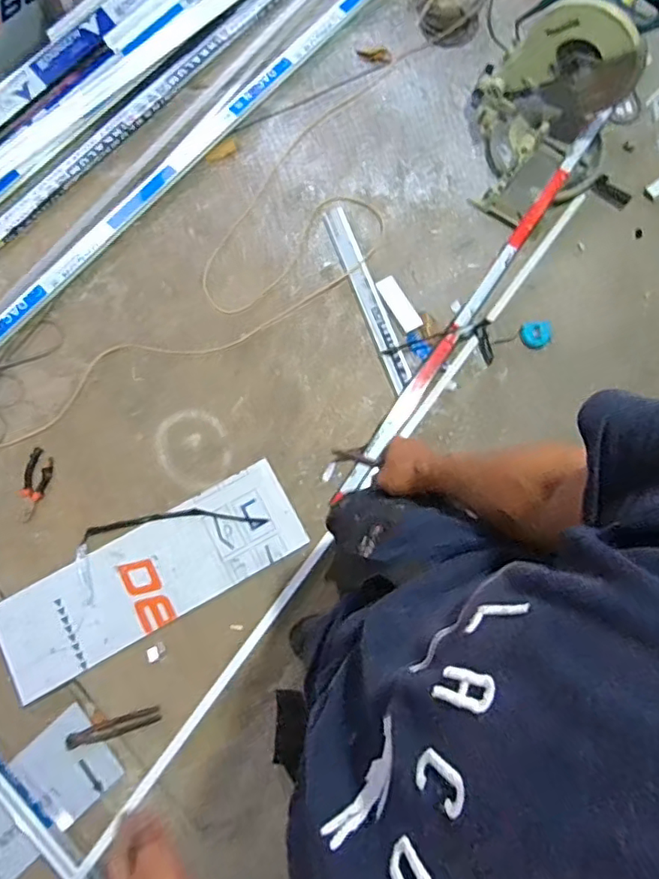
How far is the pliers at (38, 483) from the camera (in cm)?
144.4
